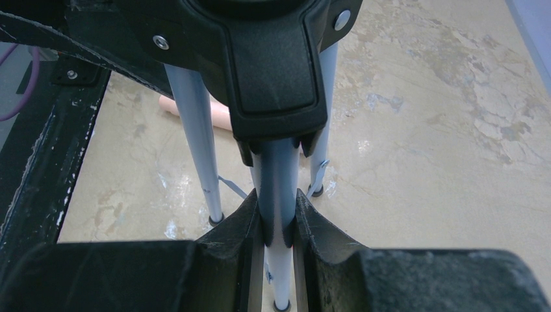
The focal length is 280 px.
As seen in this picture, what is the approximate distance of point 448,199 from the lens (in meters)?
0.371

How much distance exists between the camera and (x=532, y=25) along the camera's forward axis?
50.5 centimetres

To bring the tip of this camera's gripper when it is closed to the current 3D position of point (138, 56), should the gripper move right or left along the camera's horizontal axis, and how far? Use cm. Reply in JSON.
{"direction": "left", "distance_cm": 6.4}

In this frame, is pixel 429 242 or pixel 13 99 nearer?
pixel 429 242

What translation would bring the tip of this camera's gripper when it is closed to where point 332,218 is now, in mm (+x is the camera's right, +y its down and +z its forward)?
(68, 49, 213)

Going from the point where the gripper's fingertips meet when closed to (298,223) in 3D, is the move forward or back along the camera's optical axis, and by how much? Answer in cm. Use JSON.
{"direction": "back", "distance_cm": 5.1}

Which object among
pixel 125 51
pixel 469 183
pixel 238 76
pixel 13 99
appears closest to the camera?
pixel 238 76

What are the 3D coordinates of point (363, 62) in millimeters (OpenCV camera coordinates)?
(137, -161, 466)

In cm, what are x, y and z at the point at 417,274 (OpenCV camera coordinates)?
(1.5, 1.3, 3.2)

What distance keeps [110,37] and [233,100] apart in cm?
9.8

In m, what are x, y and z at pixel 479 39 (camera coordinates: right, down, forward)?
(0.348, -0.210, 0.490)

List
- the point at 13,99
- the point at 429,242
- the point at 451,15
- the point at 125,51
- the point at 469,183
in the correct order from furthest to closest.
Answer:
the point at 451,15 → the point at 13,99 → the point at 469,183 → the point at 429,242 → the point at 125,51

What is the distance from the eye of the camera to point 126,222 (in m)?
0.357

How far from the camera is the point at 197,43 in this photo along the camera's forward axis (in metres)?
0.081

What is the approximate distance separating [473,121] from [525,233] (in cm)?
16.8

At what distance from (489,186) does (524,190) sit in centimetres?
4.6

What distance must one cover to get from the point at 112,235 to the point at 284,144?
0.354m

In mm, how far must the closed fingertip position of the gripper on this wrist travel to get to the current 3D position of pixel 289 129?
81

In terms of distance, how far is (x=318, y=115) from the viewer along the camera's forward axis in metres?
0.075

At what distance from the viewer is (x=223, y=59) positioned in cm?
7.6

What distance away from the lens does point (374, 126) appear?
1.367 feet

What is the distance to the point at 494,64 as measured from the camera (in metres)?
0.468

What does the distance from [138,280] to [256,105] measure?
0.170 ft

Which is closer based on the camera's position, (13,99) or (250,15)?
(250,15)

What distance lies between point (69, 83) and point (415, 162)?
1.749ft

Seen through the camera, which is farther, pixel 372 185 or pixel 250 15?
pixel 372 185

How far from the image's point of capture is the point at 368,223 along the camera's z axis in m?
0.358
